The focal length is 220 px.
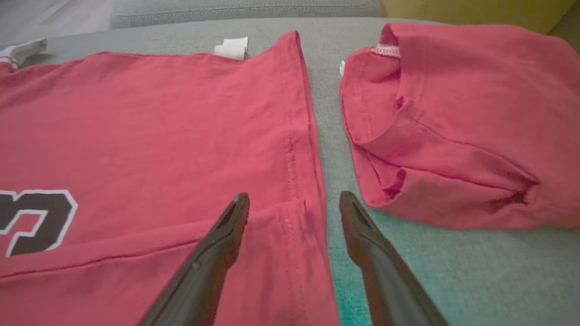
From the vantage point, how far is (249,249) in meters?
0.110

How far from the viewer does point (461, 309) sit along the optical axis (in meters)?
0.105

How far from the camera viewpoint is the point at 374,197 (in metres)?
0.129

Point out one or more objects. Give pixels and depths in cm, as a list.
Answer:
- white tag (231, 47): 21.4 cm

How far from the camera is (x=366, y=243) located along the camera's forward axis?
0.077 m

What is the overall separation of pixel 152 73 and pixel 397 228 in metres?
0.214

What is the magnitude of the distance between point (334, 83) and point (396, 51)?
5.0cm

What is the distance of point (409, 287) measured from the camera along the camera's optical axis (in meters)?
0.060

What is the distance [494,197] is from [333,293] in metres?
0.103

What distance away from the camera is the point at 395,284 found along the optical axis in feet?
0.205

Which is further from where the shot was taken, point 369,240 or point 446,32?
point 446,32

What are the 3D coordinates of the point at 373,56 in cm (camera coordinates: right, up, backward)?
(6.4, 9.5, -17.0)

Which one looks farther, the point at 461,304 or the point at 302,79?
the point at 302,79

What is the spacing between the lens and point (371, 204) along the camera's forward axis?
125 millimetres

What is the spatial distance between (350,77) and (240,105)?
8.6 cm

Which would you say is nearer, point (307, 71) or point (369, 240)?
point (369, 240)

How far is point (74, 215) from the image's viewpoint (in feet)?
0.395

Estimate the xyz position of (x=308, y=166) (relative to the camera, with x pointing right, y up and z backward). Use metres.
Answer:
(0.011, 0.008, -0.133)
